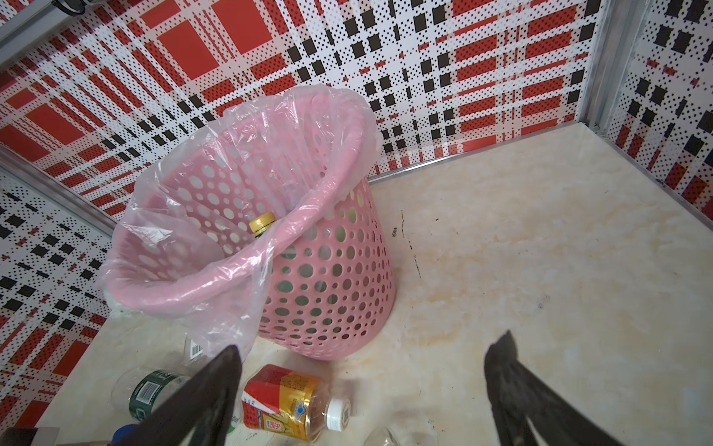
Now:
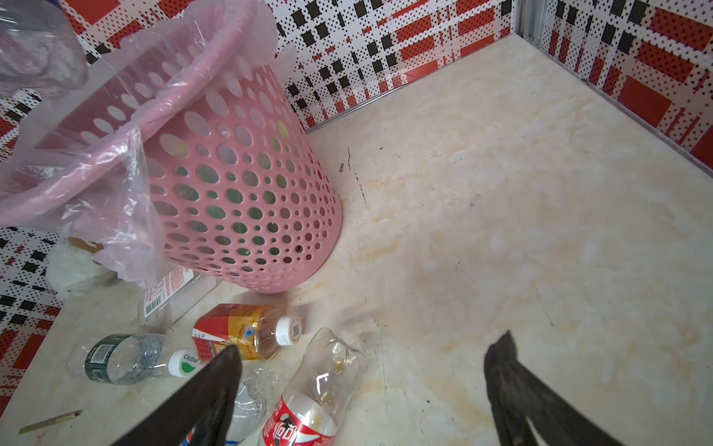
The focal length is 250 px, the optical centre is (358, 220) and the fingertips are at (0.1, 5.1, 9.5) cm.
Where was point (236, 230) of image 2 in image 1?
[312, 314]
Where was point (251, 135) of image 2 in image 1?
[345, 232]
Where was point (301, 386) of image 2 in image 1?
out of view
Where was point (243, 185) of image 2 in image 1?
[330, 276]
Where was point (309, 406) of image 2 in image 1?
out of view
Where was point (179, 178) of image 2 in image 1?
[282, 276]
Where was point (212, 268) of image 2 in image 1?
[277, 339]
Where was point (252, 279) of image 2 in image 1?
[307, 350]
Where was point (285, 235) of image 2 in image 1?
[350, 315]
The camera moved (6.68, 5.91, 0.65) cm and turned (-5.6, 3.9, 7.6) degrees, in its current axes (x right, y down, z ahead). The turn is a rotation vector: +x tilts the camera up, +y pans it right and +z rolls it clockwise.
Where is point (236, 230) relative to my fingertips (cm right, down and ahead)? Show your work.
Match in image 1: (312, 314)
Lens distortion: small
Without the rotation = (312, 314) rotated by (5.6, -3.9, -7.6) degrees = (307, 294)
Shift in x = 307 - 236 = 71 px
Pixels from centre = 307 - 358 = -51 px
Depth = (focal length * move right - pixels from centre * move ahead) / shift = (250 * 6.68 - (-51) * 0.65) / 71 = (1670 - (-33.15)) / 71 = 1703.15 / 71 = 24.0 cm
Right of the camera = (x - centre x) * depth / focal length = (236 - 358) * 24.0 / 250 = -11.7 cm
Down from the camera = (y - centre y) * depth / focal length = (230 - 220) * 24.0 / 250 = 1.0 cm
Offset = (right, down, depth) - fingertips = (-11.7, 1.0, 24.0) - (0.1, 5.1, 9.5) = (-11.8, -4.1, 14.5) cm
Is that point where the fingertips would close? no
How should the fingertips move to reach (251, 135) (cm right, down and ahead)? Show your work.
Match in image 1: (345, 232)
Lens distortion: small
Without the rotation = (345, 232) rotated by (5.6, -3.9, -7.6) degrees = (328, 210)
Shift in x = 328 - 251 = 77 px
Pixels from centre = 328 - 358 = -30 px
Depth = (focal length * move right - pixels from centre * move ahead) / shift = (250 * 6.68 - (-30) * 0.65) / 77 = (1670 - (-19.5)) / 77 = 1689.5 / 77 = 21.9 cm
Right of the camera ~ -9.4 cm
Down from the camera ~ -6.9 cm
Offset = (right, down, depth) - fingertips = (-9.4, -6.9, 21.9) - (0.1, 5.1, 9.5) = (-9.5, -12.0, 12.4) cm
Is that point where the fingertips would close? no
